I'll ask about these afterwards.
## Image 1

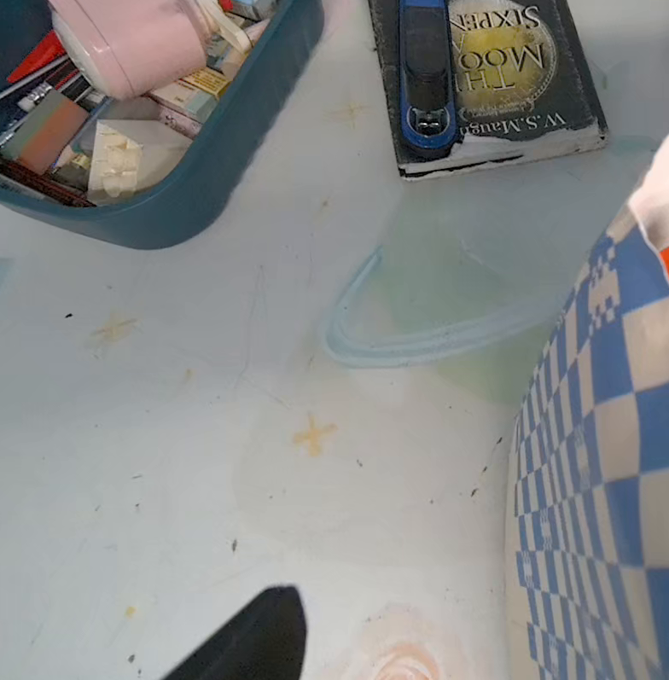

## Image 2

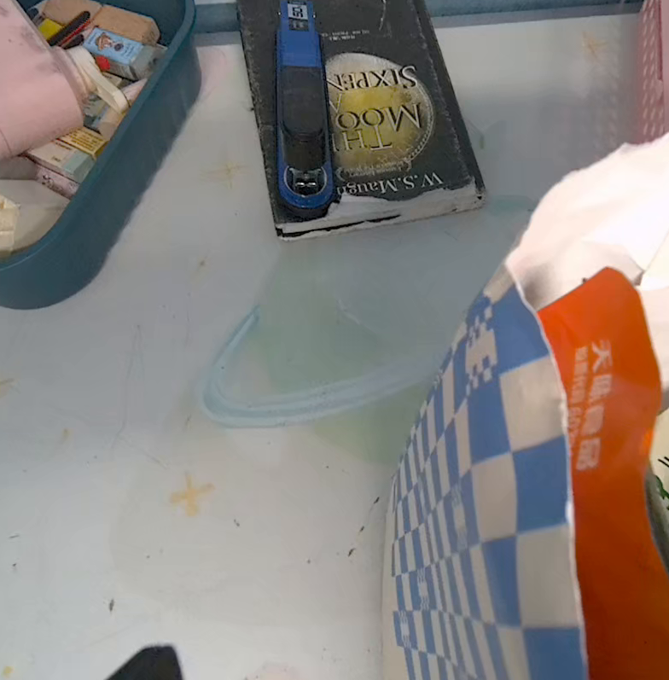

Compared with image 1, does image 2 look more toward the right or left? Right
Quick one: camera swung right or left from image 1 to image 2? Right
